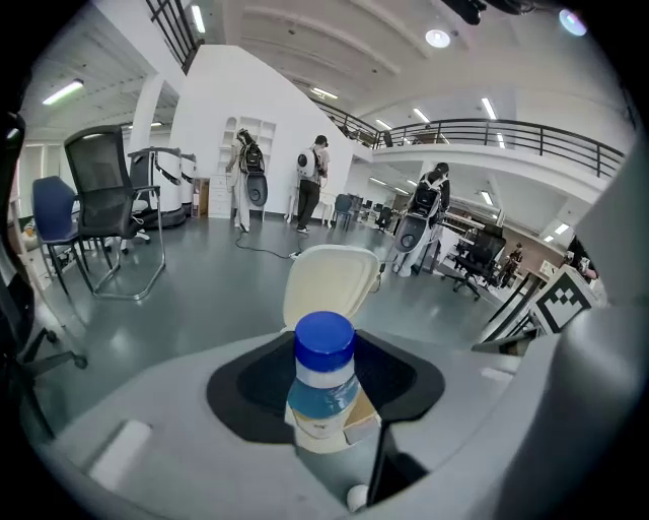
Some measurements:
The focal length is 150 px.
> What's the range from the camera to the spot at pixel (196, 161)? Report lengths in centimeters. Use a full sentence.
In this image, the depth of the spot at pixel (196, 161) is roughly 207.0 centimeters.
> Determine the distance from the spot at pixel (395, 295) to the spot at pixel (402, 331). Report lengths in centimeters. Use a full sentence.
The distance separating the spot at pixel (395, 295) and the spot at pixel (402, 331) is roughly 49.9 centimeters.
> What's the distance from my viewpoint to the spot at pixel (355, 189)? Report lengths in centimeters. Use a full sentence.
Looking through the camera, the spot at pixel (355, 189) is about 667.7 centimeters away.
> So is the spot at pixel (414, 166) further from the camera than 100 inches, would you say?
yep
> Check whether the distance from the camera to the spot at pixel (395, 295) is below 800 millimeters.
nope
